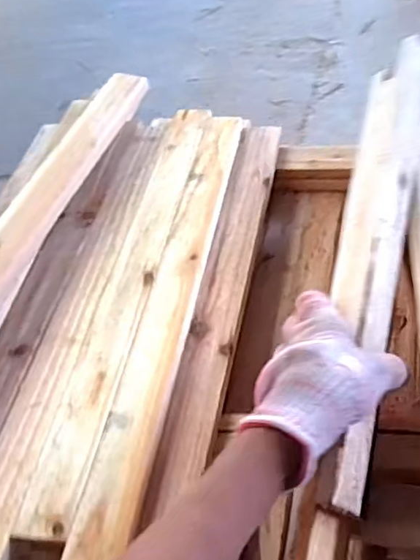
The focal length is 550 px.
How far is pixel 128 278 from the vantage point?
20.75 inches

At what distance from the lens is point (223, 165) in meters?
0.612

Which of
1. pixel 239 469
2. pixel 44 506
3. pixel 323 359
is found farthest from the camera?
pixel 44 506

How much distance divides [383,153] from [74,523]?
1.285ft

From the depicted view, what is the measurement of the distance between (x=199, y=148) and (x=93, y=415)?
1.078 feet

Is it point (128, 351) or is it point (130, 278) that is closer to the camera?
point (128, 351)

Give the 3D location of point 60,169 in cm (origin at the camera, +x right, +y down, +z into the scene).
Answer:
(-14.7, -11.0, 57.3)

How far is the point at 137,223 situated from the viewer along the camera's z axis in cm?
57.3

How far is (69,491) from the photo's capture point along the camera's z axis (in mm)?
411

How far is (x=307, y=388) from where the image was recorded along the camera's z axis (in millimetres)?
335

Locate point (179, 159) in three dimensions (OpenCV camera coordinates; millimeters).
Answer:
(-33, -136, 628)

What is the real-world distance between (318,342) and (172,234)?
9.23 inches

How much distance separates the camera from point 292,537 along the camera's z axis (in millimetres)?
355

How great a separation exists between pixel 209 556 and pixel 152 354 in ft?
0.662

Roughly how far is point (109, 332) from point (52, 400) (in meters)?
0.072

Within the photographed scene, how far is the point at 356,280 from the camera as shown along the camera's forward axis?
0.432 m

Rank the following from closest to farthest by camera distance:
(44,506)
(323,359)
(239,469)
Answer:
(239,469) → (323,359) → (44,506)

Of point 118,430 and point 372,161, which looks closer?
point 118,430

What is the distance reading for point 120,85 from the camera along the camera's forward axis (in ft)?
2.138

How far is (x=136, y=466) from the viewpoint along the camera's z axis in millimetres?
415

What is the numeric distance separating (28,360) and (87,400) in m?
0.073

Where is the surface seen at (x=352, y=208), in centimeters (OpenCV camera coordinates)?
(12.8, -6.5, 48.8)

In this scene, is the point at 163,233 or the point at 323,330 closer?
the point at 323,330
